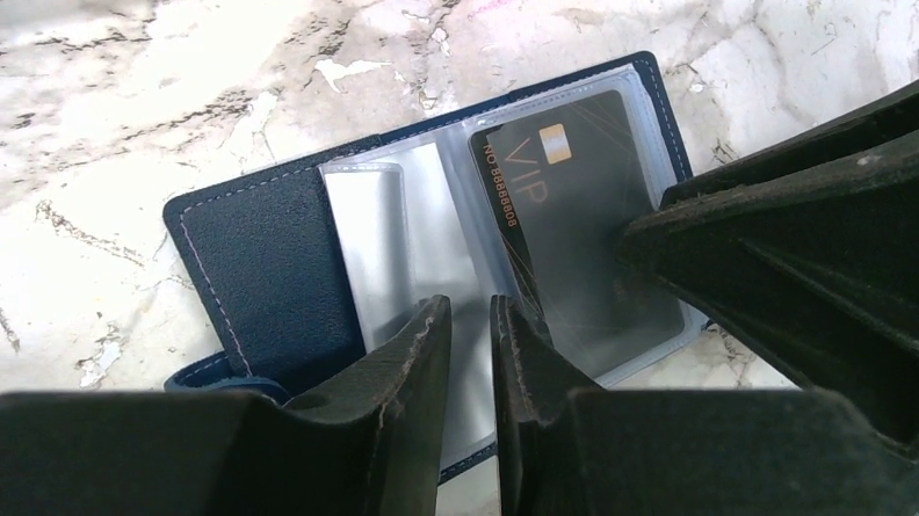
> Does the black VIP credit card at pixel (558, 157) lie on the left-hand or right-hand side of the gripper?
Right.
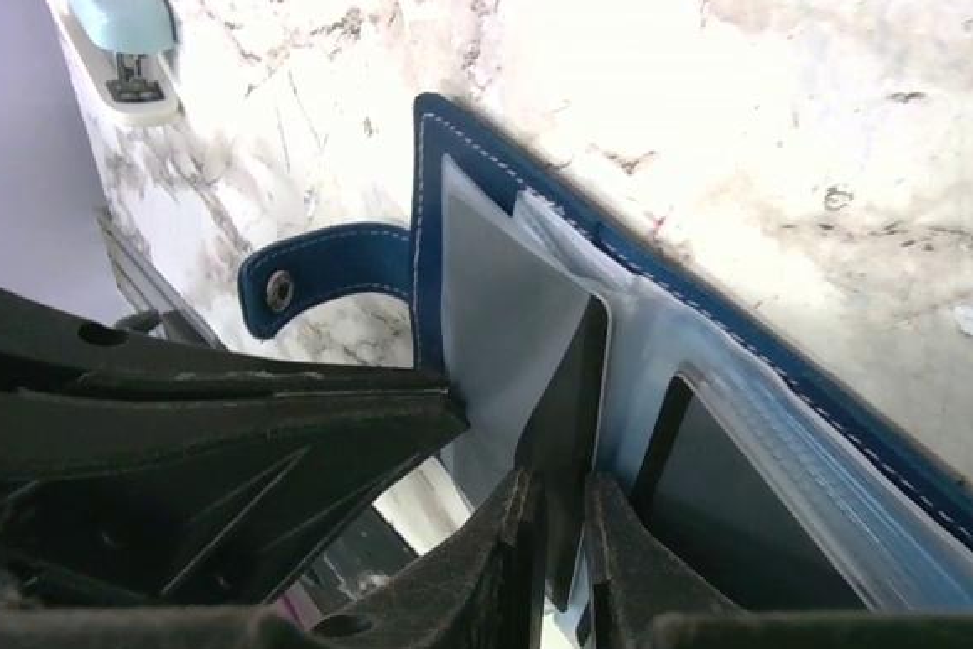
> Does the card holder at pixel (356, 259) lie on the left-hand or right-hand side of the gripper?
Left.
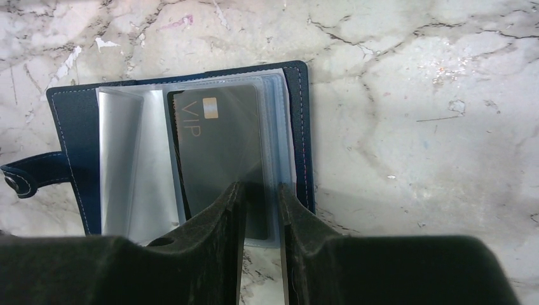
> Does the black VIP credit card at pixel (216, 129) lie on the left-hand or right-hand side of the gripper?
Left.
